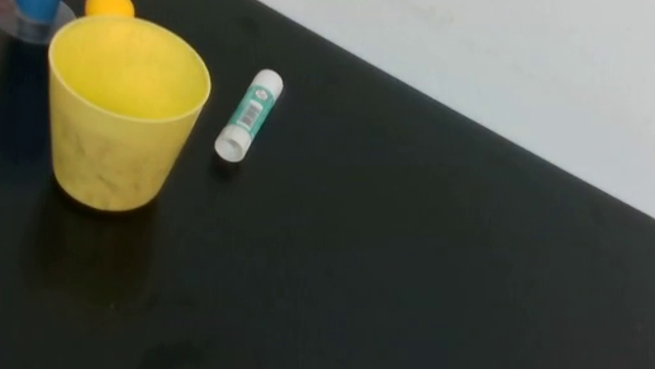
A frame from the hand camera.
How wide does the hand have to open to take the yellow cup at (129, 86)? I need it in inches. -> about 2.8 inches
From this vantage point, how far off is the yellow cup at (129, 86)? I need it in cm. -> about 44.0 centimetres
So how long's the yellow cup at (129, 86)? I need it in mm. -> about 104 millimetres
